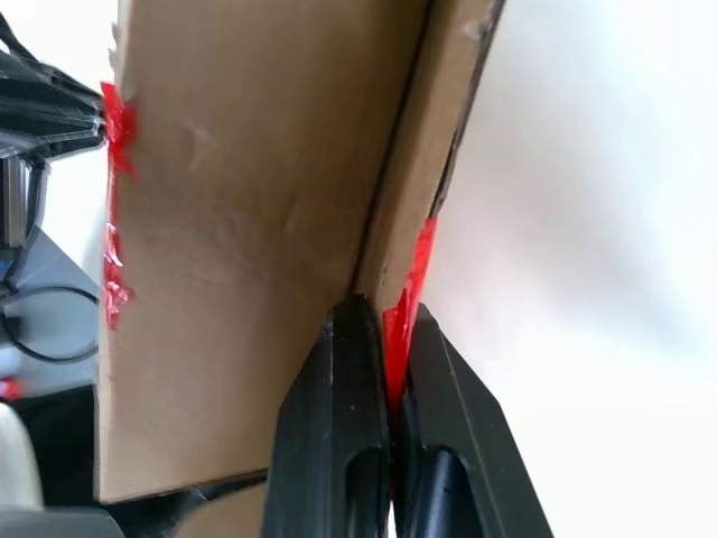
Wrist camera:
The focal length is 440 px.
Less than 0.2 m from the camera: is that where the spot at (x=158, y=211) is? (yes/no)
Yes
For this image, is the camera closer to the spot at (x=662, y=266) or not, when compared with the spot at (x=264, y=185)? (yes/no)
No
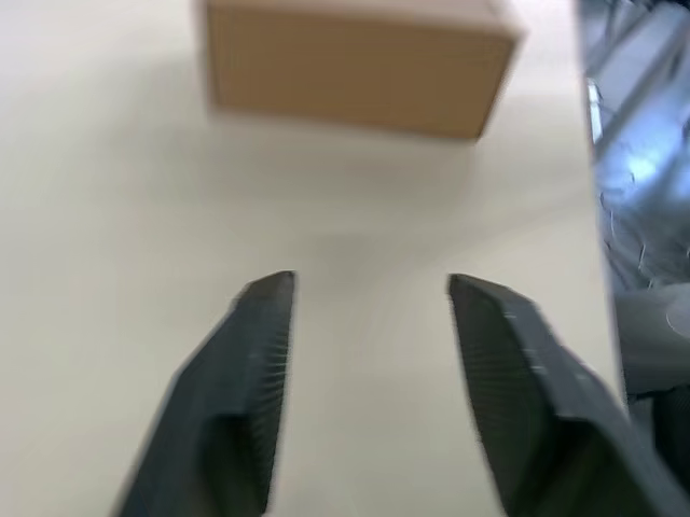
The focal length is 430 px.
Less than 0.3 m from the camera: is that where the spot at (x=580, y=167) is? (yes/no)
Yes
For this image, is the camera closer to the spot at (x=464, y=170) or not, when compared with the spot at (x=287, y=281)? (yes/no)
No
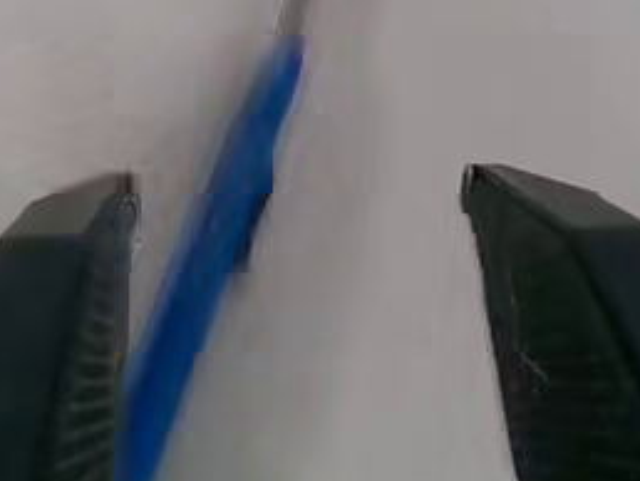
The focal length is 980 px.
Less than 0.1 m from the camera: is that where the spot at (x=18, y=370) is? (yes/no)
Yes
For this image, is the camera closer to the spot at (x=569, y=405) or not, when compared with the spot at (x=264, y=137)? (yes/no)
Yes
